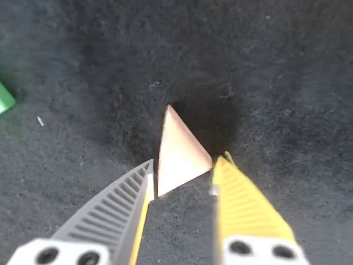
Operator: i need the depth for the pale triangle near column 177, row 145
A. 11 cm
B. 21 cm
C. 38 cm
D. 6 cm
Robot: A
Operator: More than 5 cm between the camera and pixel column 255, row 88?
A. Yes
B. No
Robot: A
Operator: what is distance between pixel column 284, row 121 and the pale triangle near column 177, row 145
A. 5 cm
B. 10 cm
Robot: A
